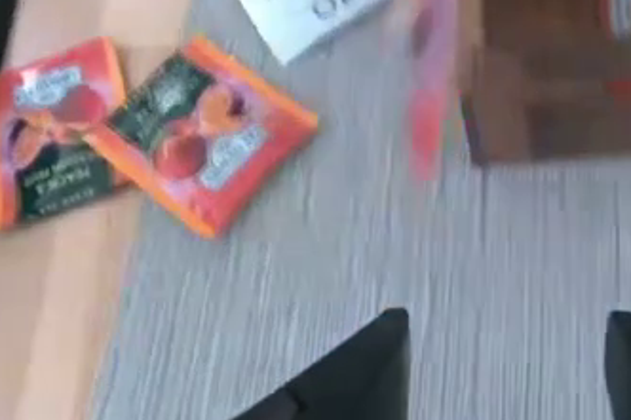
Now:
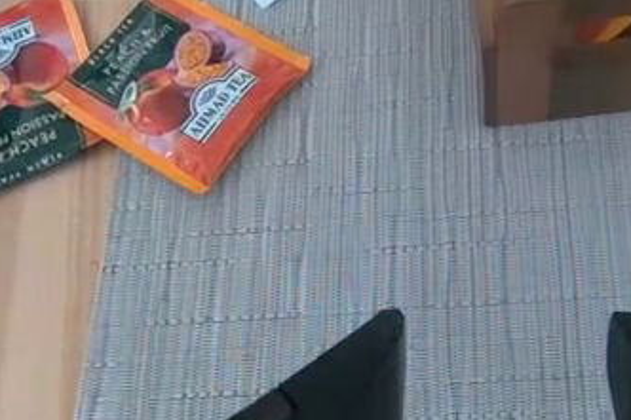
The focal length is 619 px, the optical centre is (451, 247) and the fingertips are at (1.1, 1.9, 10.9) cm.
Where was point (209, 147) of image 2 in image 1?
[220, 195]
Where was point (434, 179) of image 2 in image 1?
[424, 232]
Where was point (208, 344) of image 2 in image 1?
[203, 379]
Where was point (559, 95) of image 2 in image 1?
[539, 141]
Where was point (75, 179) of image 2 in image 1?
[103, 215]
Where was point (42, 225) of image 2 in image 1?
[72, 255]
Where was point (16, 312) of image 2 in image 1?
[42, 333]
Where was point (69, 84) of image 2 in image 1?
[105, 127]
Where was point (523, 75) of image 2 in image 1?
[501, 121]
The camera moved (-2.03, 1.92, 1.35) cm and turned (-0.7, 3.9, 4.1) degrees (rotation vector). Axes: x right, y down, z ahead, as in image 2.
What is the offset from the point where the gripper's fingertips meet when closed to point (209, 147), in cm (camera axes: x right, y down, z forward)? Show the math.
Match in image 1: (220, 195)
Lens distortion: small
Without the rotation = (220, 195) rotated by (0.7, -3.9, -4.1) degrees = (167, 204)
Shift in y = 204 - 147 = 57 px
Pixels from centre = 204 - 247 = -43 px
Depth = (focal length * move down - pixels from centre * move ahead) / shift = (619 * 1.92 - (-43) * 1.35) / 57 = (1188.48 - (-58.05)) / 57 = 1246.53 / 57 = 21.9 cm
Right of the camera = (x - centre x) * depth / focal length = (209 - 451) * 21.9 / 619 = -8.6 cm
Down from the camera = (y - centre y) * depth / focal length = (147 - 247) * 21.9 / 619 = -3.5 cm
From the fingertips = (right, down, depth) - fingertips = (-8.6, -3.5, 21.9) - (1.1, 1.9, 10.9) = (-9.7, -5.4, 11.0) cm
Is that point where the fingertips would close? no
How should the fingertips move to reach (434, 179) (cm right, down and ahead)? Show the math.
Match in image 1: (424, 232)
Lens distortion: small
Without the rotation = (424, 232) rotated by (0.7, -3.9, -4.1) degrees = (380, 228)
Shift in x = 380 - 434 = -54 px
Pixels from centre = 380 - 451 = -71 px
Depth = (focal length * move right - pixels from centre * move ahead) / shift = (619 * (-2.03) - (-71) * 1.35) / (-54) = (-1256.57 - (-95.85)) / (-54) = -1160.72 / (-54) = 21.5 cm
Right of the camera = (x - centre x) * depth / focal length = (434 - 451) * 21.5 / 619 = -0.6 cm
Down from the camera = (y - centre y) * depth / focal length = (179 - 247) * 21.5 / 619 = -2.4 cm
From the fingertips = (right, down, depth) - fingertips = (-0.6, -2.4, 21.5) - (1.1, 1.9, 10.9) = (-1.7, -4.3, 10.6) cm
Is that point where the fingertips would close? no
